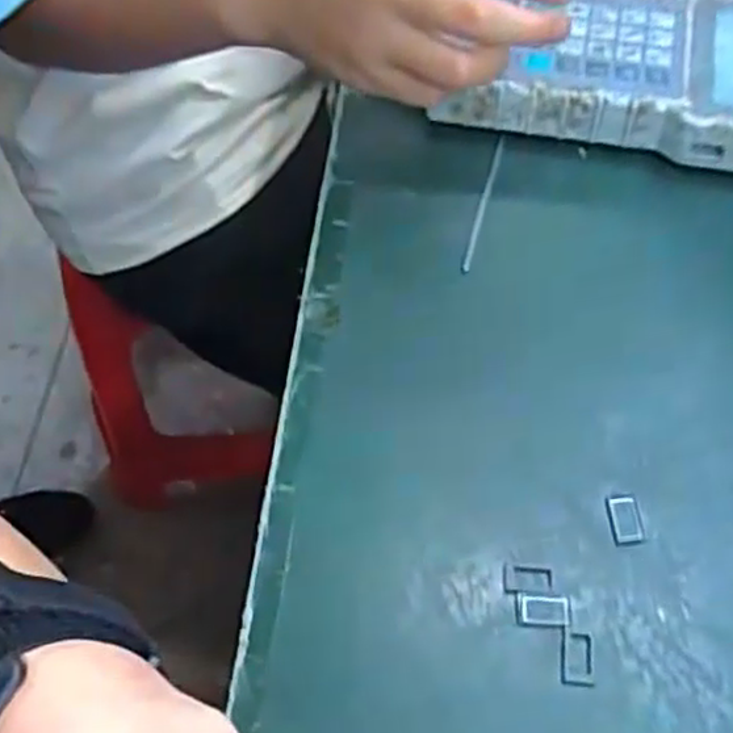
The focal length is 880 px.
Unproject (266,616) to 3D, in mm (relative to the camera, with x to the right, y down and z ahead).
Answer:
(-38, 94, 328)

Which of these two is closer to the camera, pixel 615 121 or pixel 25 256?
pixel 615 121

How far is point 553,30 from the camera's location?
379 millimetres

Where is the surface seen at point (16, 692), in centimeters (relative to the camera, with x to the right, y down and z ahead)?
(-8.9, 8.3, 22.2)

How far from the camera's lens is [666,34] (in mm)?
456

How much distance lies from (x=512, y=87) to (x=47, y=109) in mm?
372

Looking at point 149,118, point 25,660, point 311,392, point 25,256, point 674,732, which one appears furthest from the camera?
point 25,256

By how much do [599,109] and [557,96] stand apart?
0.070 ft

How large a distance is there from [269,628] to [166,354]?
0.941 m

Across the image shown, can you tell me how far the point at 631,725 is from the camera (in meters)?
0.301

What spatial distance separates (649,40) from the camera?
1.492 ft

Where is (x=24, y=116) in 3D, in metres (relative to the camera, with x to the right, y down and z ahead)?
(-0.251, -0.184, 0.653)

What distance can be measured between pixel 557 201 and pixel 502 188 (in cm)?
2.8

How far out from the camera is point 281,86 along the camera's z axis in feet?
2.161

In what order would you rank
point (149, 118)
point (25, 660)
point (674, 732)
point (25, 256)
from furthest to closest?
point (25, 256) > point (149, 118) > point (674, 732) > point (25, 660)

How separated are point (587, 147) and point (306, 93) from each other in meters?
0.282

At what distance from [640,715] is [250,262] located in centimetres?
46.5

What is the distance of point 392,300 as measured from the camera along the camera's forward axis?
407mm

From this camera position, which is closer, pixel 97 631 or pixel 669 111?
pixel 97 631

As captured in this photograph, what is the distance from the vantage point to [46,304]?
4.313 ft

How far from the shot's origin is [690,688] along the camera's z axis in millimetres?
307

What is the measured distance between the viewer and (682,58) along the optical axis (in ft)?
1.465

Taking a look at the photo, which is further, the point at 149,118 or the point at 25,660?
the point at 149,118
